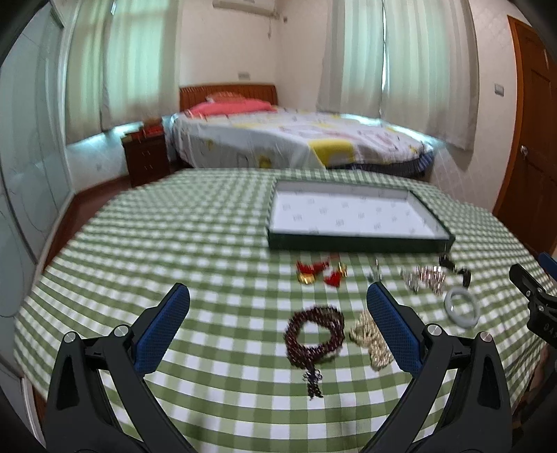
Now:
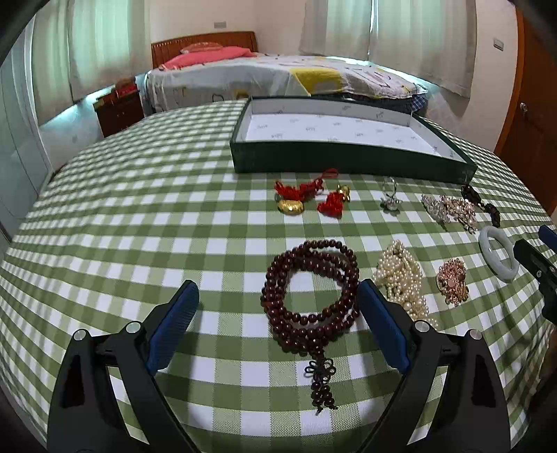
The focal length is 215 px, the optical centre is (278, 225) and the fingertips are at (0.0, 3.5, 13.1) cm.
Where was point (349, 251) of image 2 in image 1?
[340, 313]
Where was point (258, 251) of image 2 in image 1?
[285, 308]
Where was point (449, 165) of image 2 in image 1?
[428, 242]
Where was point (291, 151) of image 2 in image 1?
[309, 239]
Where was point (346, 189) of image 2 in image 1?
[344, 268]
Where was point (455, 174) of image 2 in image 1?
[435, 246]
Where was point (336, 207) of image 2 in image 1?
[336, 281]
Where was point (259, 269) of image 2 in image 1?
[285, 318]
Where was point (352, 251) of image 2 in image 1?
[342, 313]
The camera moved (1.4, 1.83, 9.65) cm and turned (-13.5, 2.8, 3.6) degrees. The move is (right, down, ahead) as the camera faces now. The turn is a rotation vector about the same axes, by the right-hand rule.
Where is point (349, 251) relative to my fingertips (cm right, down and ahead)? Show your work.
Same point in image 1: (340, 313)
Lens distortion: too large to triangulate
Depth by eye ~ 14.1 cm
Right of the camera ~ 4.8 cm
Down from the camera ~ 1.8 cm
From the fingertips = (right, down, depth) - fingertips = (4.8, 1.8, 14.1) - (0.0, 3.5, 13.1) = (4.8, -1.7, 1.0) cm
Between the fingers? maybe
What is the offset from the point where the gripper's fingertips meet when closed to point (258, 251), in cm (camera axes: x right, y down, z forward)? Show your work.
Same point in image 1: (285, 308)
Lens distortion: small
With the camera's turn undone = (285, 308) rotated by (13.5, -2.8, -3.6) degrees = (278, 253)
Disparity in x = 278 - 258 = 20 px
Pixels from centre = 278 - 278 = 0 px
Depth = (focal length * move right - pixels from centre * move ahead) / disparity = (215 * 1.4 - 0 * 9.65) / 20 = (301 - 0) / 20 = 301 / 20 = 15.1 cm
Right of the camera = (x - centre x) * depth / focal length = (258 - 278) * 15.1 / 215 = -1.4 cm
Down from the camera = (y - centre y) * depth / focal length = (251 - 225) * 15.1 / 215 = 1.8 cm
From the fingertips = (right, down, depth) - fingertips = (-1.4, 1.8, 15.1) - (0.0, 3.5, 13.1) = (-1.4, -1.7, 2.0) cm
Between the fingers? no
